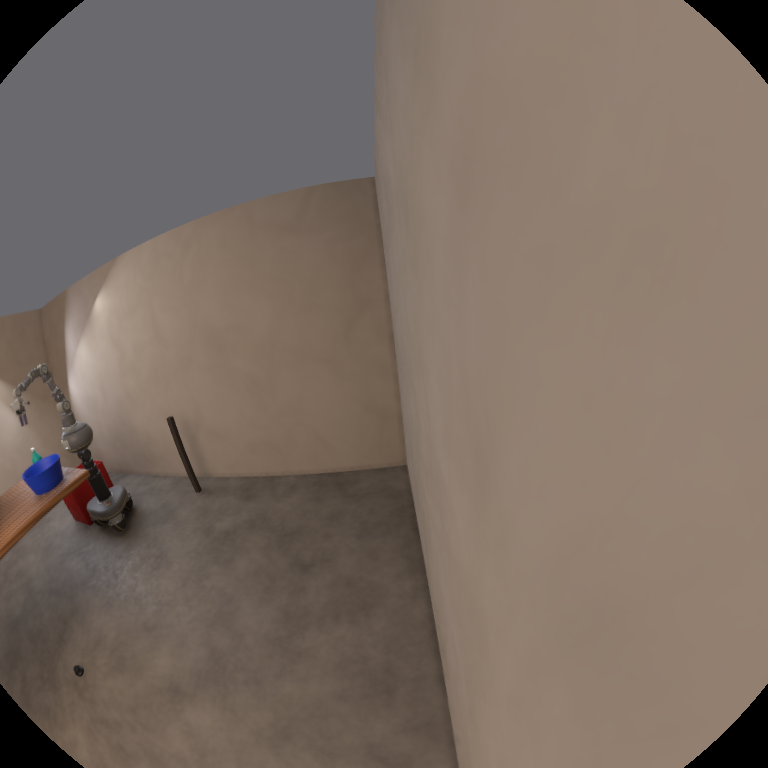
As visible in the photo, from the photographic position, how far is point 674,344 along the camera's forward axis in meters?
0.066

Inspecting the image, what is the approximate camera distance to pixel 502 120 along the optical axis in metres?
0.133

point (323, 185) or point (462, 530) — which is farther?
point (323, 185)

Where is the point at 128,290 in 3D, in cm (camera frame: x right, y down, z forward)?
(-245.4, -89.8, 196.3)

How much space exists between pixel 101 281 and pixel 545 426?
365.8cm

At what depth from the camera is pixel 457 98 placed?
0.595 ft

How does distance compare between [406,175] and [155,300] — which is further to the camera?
[155,300]

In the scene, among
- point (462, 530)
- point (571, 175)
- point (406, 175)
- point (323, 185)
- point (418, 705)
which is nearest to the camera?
point (571, 175)

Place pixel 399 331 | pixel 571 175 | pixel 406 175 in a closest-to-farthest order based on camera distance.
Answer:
pixel 571 175 → pixel 406 175 → pixel 399 331

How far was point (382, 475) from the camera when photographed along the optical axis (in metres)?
2.417

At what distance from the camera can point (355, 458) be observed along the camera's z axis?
2499mm

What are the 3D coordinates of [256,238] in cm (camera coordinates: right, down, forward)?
(-98.8, -112.7, 193.6)

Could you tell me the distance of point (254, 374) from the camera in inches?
88.70

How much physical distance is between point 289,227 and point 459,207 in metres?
2.088

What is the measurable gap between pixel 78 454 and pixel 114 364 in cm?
107.8

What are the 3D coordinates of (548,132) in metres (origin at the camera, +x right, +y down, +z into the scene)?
(0.087, -0.134, 0.097)

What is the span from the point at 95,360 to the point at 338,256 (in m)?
2.957

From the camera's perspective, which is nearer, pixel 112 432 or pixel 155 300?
pixel 155 300

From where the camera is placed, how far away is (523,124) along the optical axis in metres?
0.114

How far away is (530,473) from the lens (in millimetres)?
199

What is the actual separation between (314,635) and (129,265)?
10.732 feet

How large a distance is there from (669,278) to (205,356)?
2.688m

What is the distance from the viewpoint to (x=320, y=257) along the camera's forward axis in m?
2.008
